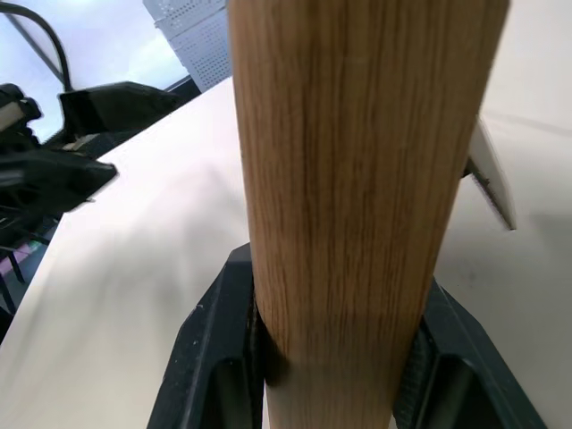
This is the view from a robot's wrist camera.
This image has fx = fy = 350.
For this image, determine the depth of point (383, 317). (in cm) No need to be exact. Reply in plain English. Point (383, 317) lies at roughly 6 centimeters from the camera.
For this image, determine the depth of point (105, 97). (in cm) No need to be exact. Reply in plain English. Point (105, 97) lies at roughly 22 centimeters from the camera.
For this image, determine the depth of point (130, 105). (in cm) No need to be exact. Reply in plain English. Point (130, 105) lies at roughly 22 centimeters from the camera.
